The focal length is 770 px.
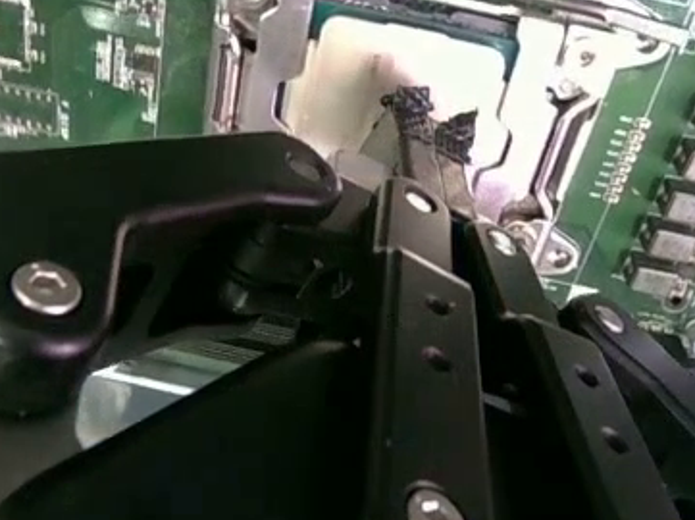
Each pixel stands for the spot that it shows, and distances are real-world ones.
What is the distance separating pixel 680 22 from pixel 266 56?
85 mm

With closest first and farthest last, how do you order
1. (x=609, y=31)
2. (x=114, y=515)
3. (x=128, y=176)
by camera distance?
1. (x=114, y=515)
2. (x=128, y=176)
3. (x=609, y=31)

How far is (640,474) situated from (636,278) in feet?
0.349

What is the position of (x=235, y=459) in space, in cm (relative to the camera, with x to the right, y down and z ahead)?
(-1.0, 1.8, 7.1)

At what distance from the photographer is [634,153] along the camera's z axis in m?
0.168

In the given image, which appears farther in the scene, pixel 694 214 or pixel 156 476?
pixel 694 214

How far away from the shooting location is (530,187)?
170 millimetres

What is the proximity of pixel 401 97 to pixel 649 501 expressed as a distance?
0.333 ft

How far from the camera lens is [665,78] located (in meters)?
0.158

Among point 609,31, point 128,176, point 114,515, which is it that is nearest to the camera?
point 114,515

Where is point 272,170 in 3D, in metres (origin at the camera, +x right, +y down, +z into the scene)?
(-0.011, -0.013, 0.109)

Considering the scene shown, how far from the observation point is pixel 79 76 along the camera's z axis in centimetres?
17.3

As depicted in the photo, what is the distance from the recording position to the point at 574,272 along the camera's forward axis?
18.8 cm

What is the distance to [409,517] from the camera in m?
0.063

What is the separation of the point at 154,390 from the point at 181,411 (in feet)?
0.448

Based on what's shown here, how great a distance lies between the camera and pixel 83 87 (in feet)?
0.571

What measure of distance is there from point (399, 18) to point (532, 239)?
0.060 meters

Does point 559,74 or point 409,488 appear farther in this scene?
point 559,74

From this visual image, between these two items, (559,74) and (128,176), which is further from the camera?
(559,74)

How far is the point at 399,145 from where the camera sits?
0.475 feet

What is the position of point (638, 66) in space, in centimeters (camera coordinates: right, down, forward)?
(6.1, -4.1, 15.7)

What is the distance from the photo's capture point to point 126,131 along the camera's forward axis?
0.179 metres
